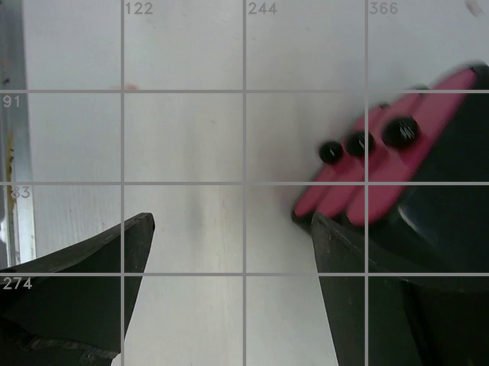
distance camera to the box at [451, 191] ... 231 millimetres
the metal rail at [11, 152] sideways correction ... Left: 248 millimetres
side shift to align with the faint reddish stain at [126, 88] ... Left: 134 millimetres
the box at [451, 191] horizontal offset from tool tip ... Right: 167 millimetres
